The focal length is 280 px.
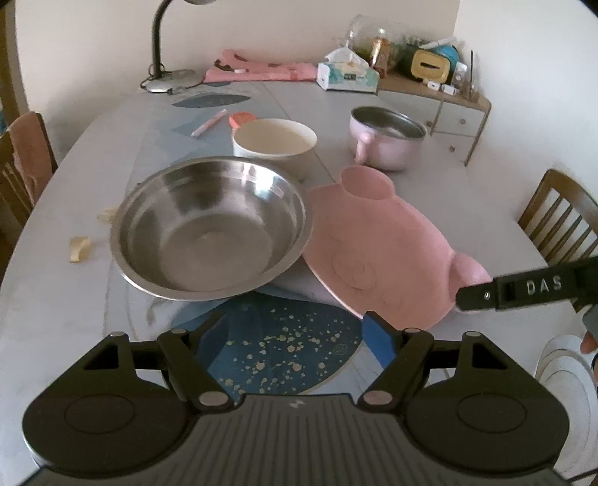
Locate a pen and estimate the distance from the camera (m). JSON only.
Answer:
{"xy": [209, 123], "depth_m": 0.478}

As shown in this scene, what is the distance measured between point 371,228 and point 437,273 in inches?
3.68

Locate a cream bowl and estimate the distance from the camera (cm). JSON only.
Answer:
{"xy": [275, 144], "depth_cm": 38.8}

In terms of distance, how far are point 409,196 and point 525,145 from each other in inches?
35.71

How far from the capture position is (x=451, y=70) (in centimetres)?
89.0

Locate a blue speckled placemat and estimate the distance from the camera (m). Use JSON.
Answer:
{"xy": [284, 348], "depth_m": 0.225}

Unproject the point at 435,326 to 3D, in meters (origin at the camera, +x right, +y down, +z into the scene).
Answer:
(0.139, 0.077, 0.247)

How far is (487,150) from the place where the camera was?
97.5 centimetres

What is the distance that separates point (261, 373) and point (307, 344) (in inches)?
1.84

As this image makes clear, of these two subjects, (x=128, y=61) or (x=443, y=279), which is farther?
(x=128, y=61)

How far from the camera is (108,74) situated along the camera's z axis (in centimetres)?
70.1

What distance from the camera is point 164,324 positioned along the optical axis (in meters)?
0.225

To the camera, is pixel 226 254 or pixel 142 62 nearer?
pixel 226 254

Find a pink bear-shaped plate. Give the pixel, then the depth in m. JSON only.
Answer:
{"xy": [381, 254], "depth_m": 0.299}

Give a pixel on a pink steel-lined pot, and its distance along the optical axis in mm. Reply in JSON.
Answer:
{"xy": [387, 138], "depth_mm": 360}

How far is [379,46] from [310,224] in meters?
0.851

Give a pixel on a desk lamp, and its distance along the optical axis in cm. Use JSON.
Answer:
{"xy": [168, 75], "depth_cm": 67.0}

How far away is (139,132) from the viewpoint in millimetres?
464

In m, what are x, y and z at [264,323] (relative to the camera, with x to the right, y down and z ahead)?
(-0.027, 0.065, 0.238)

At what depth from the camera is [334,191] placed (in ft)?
1.075

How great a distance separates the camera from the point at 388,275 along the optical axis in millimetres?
282

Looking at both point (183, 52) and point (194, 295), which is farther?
point (183, 52)

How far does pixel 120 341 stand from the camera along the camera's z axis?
81 millimetres
